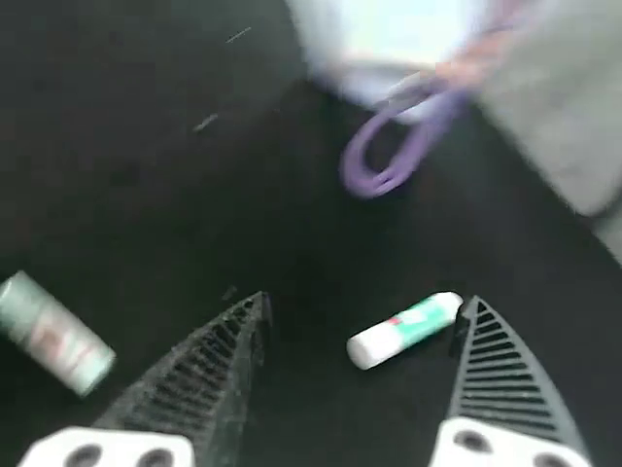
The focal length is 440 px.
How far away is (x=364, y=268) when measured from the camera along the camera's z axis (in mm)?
298

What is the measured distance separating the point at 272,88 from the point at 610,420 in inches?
13.86

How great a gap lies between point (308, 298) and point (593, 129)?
388 mm

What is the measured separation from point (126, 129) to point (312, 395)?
7.93 inches

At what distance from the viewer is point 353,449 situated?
23.4 centimetres

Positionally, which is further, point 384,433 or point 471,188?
point 471,188

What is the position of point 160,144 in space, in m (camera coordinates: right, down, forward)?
(-0.096, -0.056, 0.292)

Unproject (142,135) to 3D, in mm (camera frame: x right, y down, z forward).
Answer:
(-107, -61, 289)

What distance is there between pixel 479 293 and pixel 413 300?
6.0cm

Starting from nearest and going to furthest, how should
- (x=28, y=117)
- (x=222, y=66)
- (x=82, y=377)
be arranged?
(x=82, y=377)
(x=28, y=117)
(x=222, y=66)

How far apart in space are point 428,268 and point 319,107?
0.521ft

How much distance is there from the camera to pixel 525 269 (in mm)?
357

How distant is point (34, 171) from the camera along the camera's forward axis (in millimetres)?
252

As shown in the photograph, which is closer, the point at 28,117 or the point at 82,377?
the point at 82,377

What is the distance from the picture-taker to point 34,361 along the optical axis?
0.203 meters

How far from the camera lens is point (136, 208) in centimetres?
26.1

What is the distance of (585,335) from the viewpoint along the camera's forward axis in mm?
344

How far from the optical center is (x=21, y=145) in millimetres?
258

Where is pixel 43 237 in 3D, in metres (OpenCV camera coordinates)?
(-0.139, 0.004, 0.234)

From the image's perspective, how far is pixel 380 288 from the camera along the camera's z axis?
29.4cm

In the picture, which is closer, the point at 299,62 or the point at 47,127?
the point at 47,127

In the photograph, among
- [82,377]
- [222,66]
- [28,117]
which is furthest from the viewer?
[222,66]

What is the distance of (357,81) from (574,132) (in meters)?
0.274
